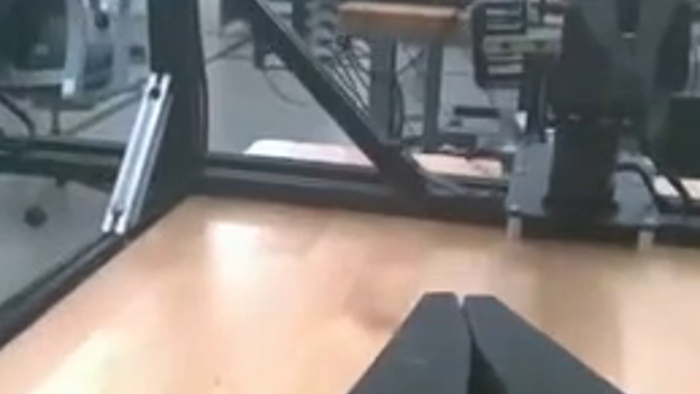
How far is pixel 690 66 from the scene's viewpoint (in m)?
0.53

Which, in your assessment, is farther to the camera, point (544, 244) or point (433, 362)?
point (544, 244)

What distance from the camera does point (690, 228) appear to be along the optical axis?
2.322 feet

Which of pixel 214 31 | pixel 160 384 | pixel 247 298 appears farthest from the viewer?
pixel 214 31

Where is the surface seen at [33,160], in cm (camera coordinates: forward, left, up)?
(82.6, 29.1, 3.3)

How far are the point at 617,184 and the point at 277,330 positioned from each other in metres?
0.34

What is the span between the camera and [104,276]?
25.15 inches

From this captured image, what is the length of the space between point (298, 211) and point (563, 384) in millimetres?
695

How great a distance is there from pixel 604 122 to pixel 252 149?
0.35m

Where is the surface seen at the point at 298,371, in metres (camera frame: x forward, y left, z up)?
(0.519, 0.030, -0.102)

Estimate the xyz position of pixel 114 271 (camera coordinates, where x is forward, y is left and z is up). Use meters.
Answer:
(0.644, 0.170, -0.054)

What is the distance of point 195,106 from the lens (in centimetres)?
77.7

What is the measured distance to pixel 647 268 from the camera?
671 millimetres

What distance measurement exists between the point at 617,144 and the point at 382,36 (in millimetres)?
1346

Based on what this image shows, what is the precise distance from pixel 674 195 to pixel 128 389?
1.598 feet

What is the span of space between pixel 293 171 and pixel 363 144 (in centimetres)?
9.2

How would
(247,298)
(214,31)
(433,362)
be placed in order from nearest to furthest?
(433,362) < (247,298) < (214,31)

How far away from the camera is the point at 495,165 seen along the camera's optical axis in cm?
85.2

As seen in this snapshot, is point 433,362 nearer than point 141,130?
Yes

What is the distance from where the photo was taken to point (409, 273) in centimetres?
65.5

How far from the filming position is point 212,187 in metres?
0.80

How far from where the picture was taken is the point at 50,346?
536 millimetres
